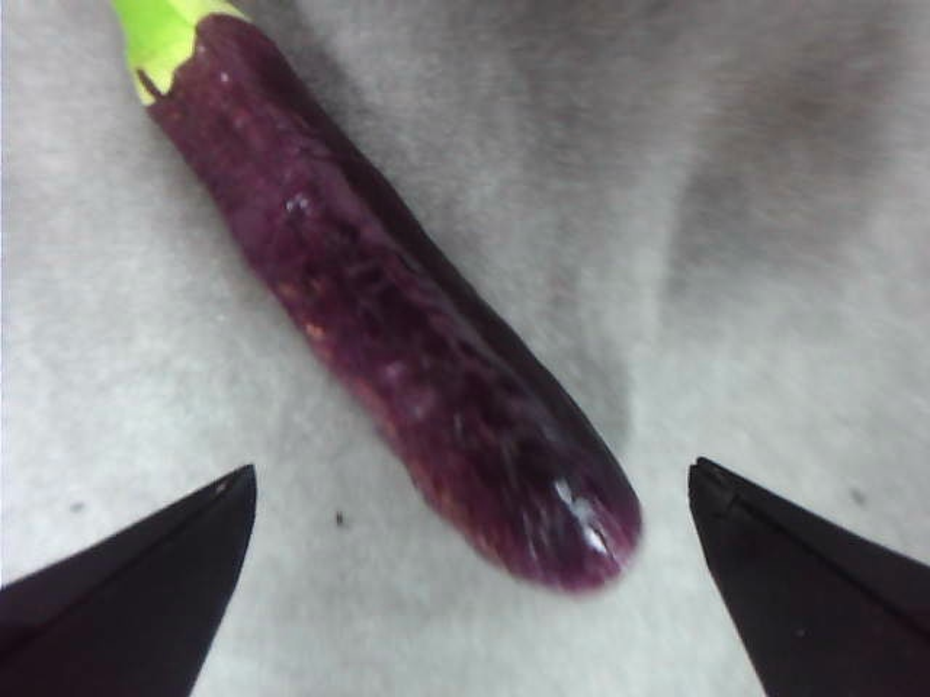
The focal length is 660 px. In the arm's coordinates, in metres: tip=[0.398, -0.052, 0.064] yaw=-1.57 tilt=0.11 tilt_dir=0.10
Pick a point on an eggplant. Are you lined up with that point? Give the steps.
Eggplant: pixel (499, 449)
Spot straight below the gripper: (476, 459)
Error right in the image ≈ 0.005 m
Error up in the image ≈ 0.002 m
Image right, in the arm's axes = (cos(yaw), sin(yaw)) = (cos(-1.57), sin(-1.57)) = (0.001, -1.000)
Image up, in the arm's axes = (-sin(yaw), cos(yaw)) = (1.000, 0.001)
Move = error right × image right + error up × image up = 0.005 × (0.001, -1.000) + 0.002 × (1.000, 0.001) = (0.002, -0.005) m
Target = tip + move = (0.398, -0.052) + (0.002, -0.005) = (0.400, -0.057) m
Length of the move = √(0.002² + (-0.005)²) = 0.005 m
Lined up (within 0.02 m)? 0.005 < 0.02, so yes
